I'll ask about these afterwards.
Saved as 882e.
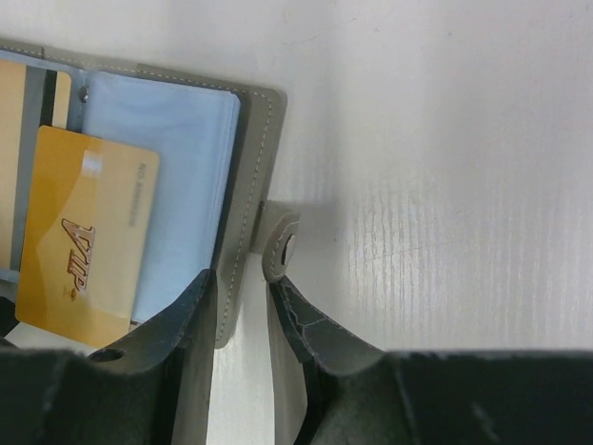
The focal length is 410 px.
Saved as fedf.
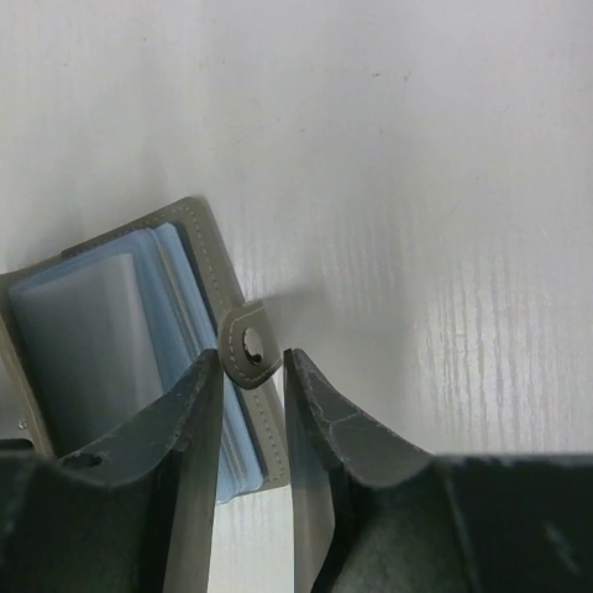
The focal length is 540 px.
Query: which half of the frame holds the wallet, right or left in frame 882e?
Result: left
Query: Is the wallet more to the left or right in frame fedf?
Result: left
